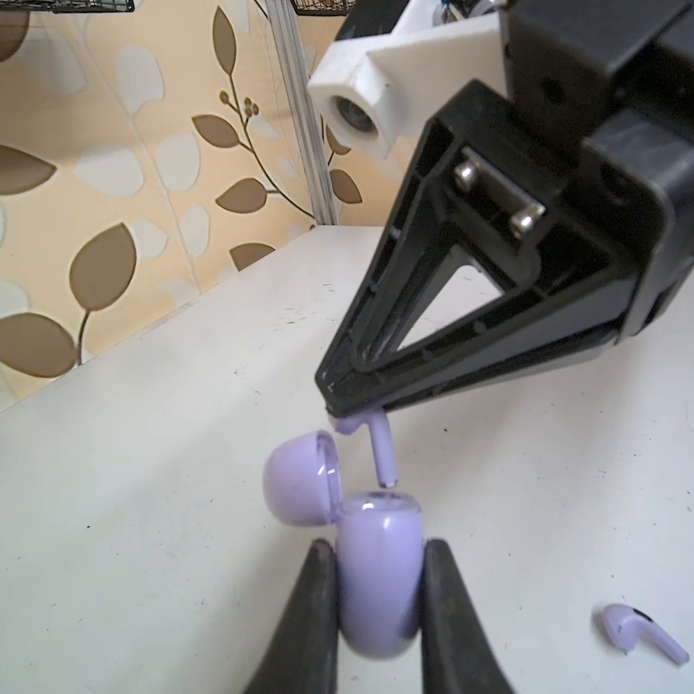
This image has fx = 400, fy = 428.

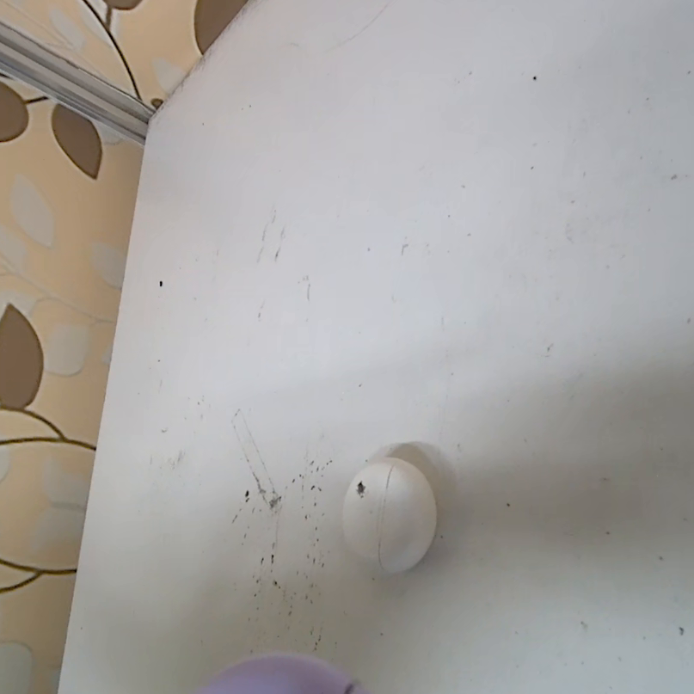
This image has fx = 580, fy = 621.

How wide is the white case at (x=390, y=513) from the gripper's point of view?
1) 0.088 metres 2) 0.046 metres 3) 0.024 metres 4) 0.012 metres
2
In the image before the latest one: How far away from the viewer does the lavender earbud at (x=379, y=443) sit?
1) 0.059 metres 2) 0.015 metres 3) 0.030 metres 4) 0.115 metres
4
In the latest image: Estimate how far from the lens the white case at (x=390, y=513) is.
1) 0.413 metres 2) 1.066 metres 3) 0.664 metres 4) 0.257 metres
4
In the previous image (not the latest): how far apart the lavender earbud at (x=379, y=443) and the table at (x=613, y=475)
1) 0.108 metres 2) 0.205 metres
2
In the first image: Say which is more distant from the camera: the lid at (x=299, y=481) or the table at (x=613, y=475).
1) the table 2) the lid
1
